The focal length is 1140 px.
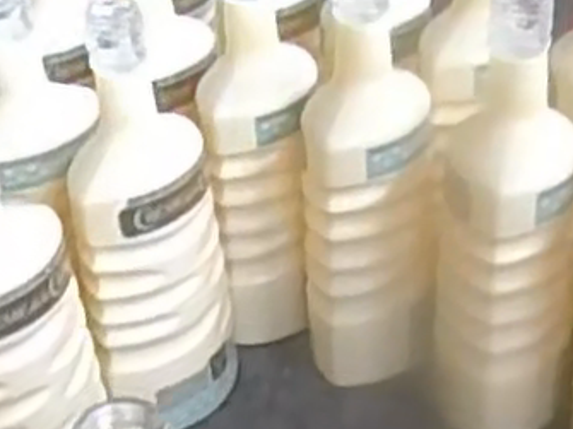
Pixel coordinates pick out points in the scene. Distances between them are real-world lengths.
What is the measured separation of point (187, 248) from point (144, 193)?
4.7 centimetres

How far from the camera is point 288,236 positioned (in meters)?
0.713

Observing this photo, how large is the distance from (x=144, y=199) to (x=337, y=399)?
190 millimetres

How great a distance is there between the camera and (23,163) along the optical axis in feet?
2.158

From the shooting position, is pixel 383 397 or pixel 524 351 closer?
pixel 524 351

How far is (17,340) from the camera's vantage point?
564 millimetres

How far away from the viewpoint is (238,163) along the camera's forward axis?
688 mm

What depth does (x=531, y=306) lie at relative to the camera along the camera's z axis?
61.5cm

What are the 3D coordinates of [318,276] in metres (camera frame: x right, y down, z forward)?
(0.019, 0.037, 0.686)

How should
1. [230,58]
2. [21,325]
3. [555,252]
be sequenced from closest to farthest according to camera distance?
[21,325] < [555,252] < [230,58]

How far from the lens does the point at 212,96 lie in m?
0.687

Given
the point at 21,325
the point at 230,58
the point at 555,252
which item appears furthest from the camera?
the point at 230,58

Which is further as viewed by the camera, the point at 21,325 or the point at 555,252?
the point at 555,252

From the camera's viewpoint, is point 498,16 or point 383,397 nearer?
point 498,16

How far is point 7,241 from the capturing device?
566 mm

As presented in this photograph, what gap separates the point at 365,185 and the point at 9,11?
9.04 inches

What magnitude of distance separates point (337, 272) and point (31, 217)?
19.4cm

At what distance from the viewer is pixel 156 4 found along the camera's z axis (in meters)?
0.737

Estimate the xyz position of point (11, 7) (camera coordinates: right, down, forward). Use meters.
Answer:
(-0.160, -0.120, 0.668)

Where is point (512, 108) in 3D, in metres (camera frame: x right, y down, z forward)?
(0.110, -0.051, 0.571)

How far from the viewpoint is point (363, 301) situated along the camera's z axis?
0.694m

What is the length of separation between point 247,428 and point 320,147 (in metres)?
0.183
